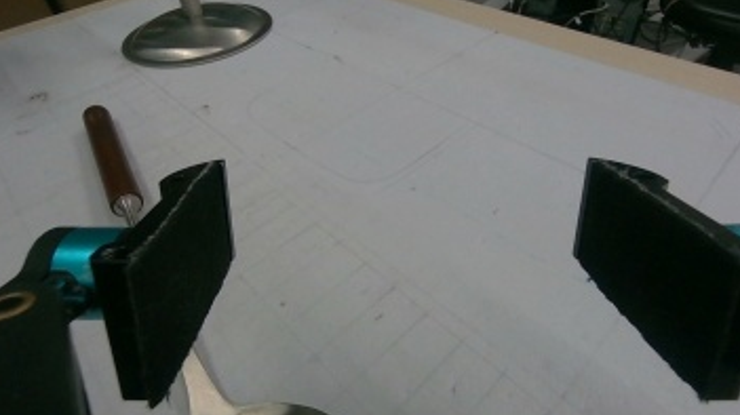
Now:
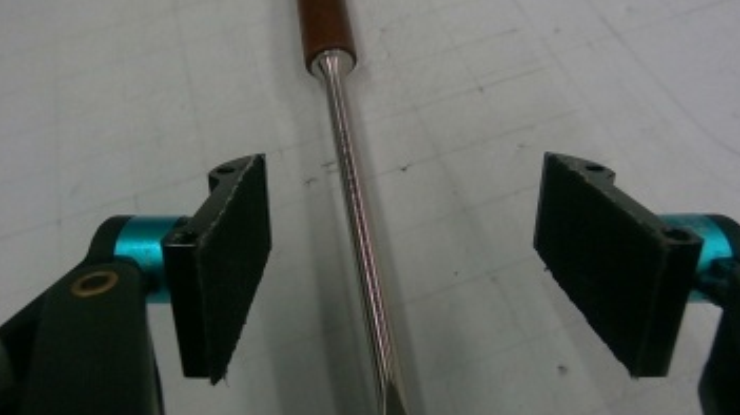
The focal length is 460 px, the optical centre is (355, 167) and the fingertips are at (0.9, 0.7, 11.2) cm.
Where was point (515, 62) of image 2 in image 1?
[241, 176]
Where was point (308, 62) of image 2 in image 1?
[112, 207]
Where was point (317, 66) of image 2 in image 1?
[117, 207]
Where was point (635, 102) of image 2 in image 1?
[306, 175]
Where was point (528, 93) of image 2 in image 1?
[250, 188]
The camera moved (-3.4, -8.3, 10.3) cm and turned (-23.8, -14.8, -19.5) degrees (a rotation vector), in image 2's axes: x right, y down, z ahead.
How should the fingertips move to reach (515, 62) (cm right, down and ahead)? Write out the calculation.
Same point in image 1: (241, 176)
Lens distortion: small
Without the rotation = (241, 176) rotated by (23.8, 14.8, 19.5) degrees = (395, -41)
Shift in x = 395 - 515 = -120 px
Pixels from centre = 395 - 355 = 40 px
Depth = (focal length · move right - pixels from centre · move ahead) / shift = (460 · (-3.4) - 40 · 10.3) / (-120) = (-1564 - 412) / (-120) = -1976 / (-120) = 16.5 cm
Right of the camera = (x - centre x) · depth / focal length = (515 - 355) · 16.5 / 460 = 5.7 cm
Down from the camera = (y - centre y) · depth / focal length = (62 - 167) · 16.5 / 460 = -3.8 cm
From the fingertips = (right, down, depth) - fingertips = (5.7, -3.8, 16.5) - (0.9, 0.7, 11.2) = (4.8, -4.5, 5.3) cm
If I closed now, would that point be between the fingertips? no
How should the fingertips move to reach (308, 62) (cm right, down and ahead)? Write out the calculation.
Same point in image 1: (112, 207)
Lens distortion: small
Without the rotation = (112, 207) rotated by (23.8, 14.8, 19.5) degrees = (267, -47)
Shift in y = -47 - 62 = -109 px
Pixels from centre = -47 - 167 = -214 px
Depth = (focal length · move down - pixels from centre · move ahead) / shift = (460 · (-8.3) - (-214) · 10.3) / (-109) = (-3818 - (-2204.2)) / (-109) = -1613.8 / (-109) = 14.8 cm
Right of the camera = (x - centre x) · depth / focal length = (308 - 355) · 14.8 / 460 = -1.5 cm
Down from the camera = (y - centre y) · depth / focal length = (62 - 167) · 14.8 / 460 = -3.4 cm
From the fingertips = (right, down, depth) - fingertips = (-1.5, -3.4, 14.8) - (0.9, 0.7, 11.2) = (-2.4, -4.1, 3.6) cm
If I closed now, would that point be between the fingertips? no
